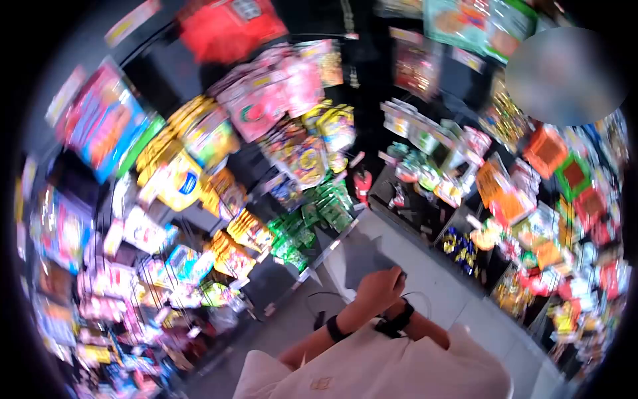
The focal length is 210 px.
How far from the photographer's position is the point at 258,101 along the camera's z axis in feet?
1.942

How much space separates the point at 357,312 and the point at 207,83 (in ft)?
2.761

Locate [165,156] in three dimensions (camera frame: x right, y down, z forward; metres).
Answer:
(-0.463, -0.167, 0.441)

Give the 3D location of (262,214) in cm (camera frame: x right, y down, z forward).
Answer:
(-42.7, 0.0, 133.6)

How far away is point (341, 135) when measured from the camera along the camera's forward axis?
2.967 feet

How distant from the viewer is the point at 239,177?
0.926 m

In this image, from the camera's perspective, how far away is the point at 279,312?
1409 mm

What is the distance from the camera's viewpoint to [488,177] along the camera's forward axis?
70.4 cm

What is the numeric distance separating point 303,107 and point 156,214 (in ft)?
2.242

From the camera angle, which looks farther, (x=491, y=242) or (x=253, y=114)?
(x=491, y=242)

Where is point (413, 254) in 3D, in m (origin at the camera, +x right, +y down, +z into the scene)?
(0.673, 0.311, 1.451)

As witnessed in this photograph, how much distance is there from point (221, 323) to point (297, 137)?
139.9 centimetres

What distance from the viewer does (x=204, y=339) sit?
1323 mm

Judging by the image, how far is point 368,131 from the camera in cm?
170.7

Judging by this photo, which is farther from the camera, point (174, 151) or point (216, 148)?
point (216, 148)

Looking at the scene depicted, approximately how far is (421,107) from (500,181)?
475 mm

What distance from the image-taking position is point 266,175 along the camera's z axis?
108.9cm

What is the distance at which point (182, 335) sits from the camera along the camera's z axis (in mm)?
905

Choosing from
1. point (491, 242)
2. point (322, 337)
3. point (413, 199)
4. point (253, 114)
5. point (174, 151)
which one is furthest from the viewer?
point (413, 199)

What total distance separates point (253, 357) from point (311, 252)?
3.916 feet

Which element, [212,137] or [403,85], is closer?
[212,137]

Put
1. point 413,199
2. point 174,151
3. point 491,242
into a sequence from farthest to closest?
point 413,199 → point 491,242 → point 174,151

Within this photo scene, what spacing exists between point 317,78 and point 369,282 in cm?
69.7
